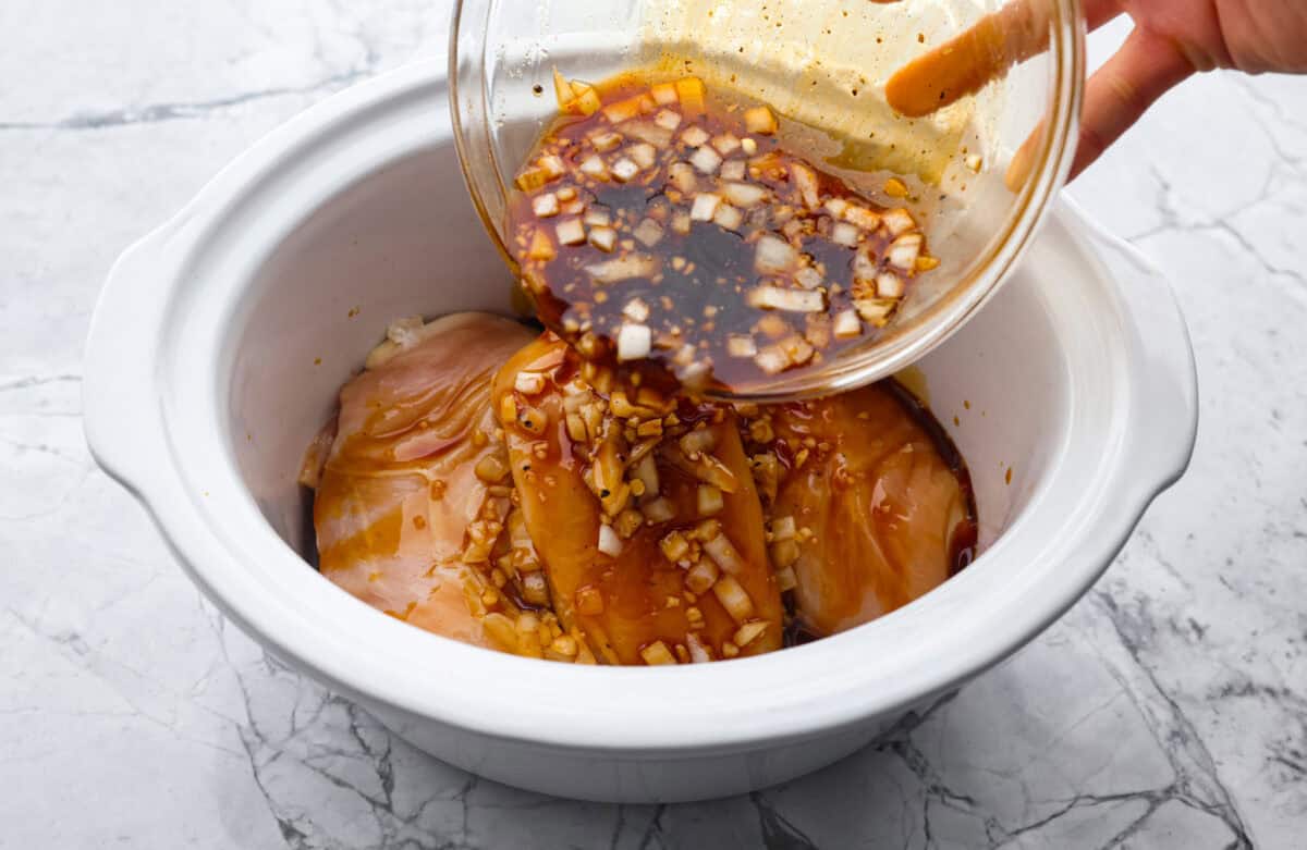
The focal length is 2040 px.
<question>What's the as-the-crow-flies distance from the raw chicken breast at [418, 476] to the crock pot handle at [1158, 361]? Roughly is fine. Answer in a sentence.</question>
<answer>The distance is about 24 cm.</answer>
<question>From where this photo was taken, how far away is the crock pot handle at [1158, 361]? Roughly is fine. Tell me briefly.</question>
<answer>Approximately 60 cm.</answer>
